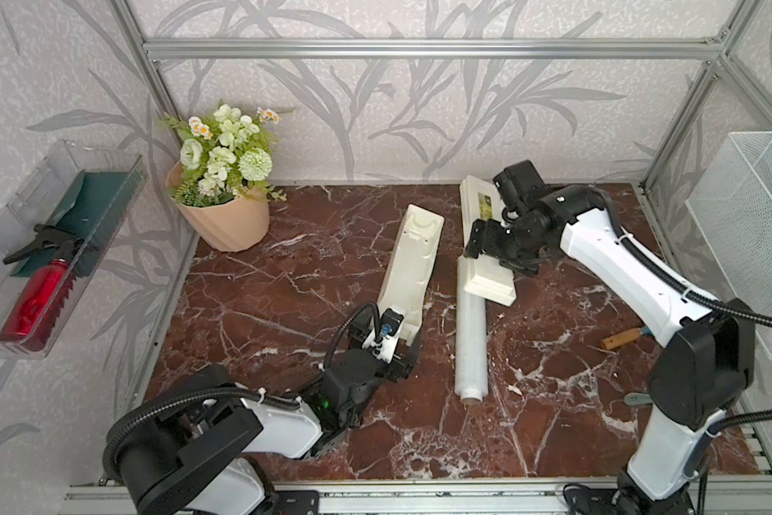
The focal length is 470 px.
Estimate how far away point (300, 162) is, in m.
1.231
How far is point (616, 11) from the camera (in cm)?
93.4
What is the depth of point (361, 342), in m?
0.763
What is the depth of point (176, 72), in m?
1.015
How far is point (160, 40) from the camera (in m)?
0.956
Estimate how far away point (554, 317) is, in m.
0.990
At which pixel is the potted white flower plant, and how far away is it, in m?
(219, 176), 0.879 m
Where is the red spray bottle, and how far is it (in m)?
(44, 300), 0.587 m
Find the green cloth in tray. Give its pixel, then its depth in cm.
(96, 198), 77.1 cm
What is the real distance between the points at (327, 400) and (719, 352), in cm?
49.7
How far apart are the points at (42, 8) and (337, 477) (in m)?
0.892
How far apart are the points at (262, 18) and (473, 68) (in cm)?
45.2
